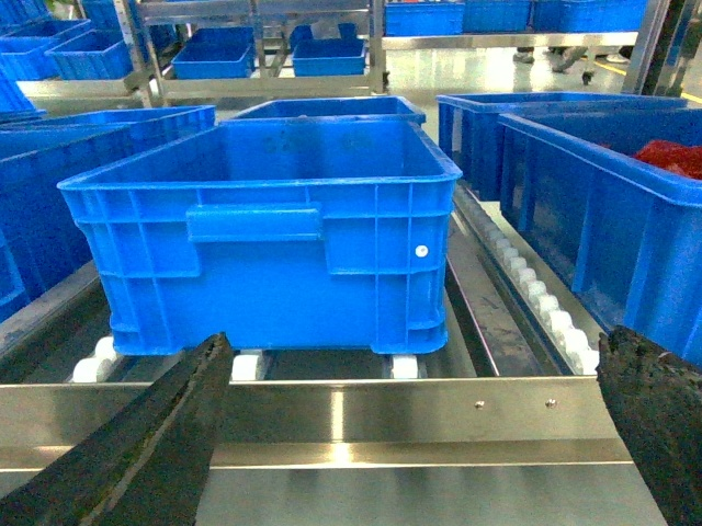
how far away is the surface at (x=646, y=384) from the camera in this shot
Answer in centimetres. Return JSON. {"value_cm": 8.4}
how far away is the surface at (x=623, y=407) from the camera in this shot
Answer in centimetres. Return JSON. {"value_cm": 9.0}
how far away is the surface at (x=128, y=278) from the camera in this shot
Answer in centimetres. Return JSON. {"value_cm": 37.2}
